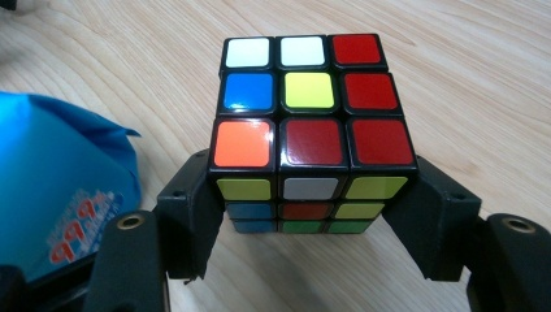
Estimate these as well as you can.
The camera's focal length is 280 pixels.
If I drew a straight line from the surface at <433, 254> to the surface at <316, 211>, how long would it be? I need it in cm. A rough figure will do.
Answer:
3 cm
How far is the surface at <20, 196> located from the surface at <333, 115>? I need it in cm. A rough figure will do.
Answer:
8 cm
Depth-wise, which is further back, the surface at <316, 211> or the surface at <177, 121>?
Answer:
The surface at <177, 121>
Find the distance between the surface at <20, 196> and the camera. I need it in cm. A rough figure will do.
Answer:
7 cm
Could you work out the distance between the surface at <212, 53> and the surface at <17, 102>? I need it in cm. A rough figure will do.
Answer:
13 cm
